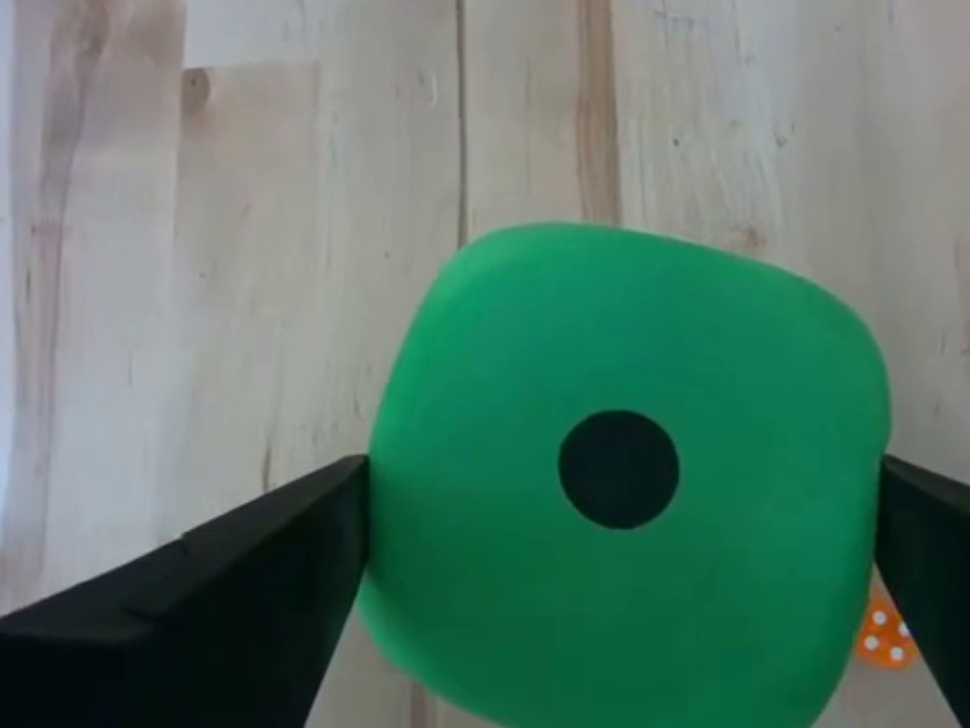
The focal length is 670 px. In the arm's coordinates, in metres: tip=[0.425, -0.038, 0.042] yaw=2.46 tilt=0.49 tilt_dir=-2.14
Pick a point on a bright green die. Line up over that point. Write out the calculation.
Bright green die: at (633, 420)
Where the gripper would land: (622, 480)
Offset right in the image ≈ 0.001 m
Offset up in the image ≈ 0.008 m
Image right, in the arm's axes = (cos(yaw), sin(yaw)) = (cos(2.46), sin(2.46)) = (-0.777, 0.630)
Image up, in the arm's axes = (-sin(yaw), cos(yaw)) = (-0.630, -0.777)
Move = offset right × image right + offset up × image up = 0.001 × (-0.777, 0.630) + 0.008 × (-0.630, -0.777) = (-0.006, -0.006) m
Goal = tip + move = (0.425, -0.038) + (-0.006, -0.006) = (0.419, -0.044) m
Length of the move = √((-0.006)² + (-0.006)²) = 0.008 m
Already lined up (within 0.02 m)? 0.008 < 0.02, so yes
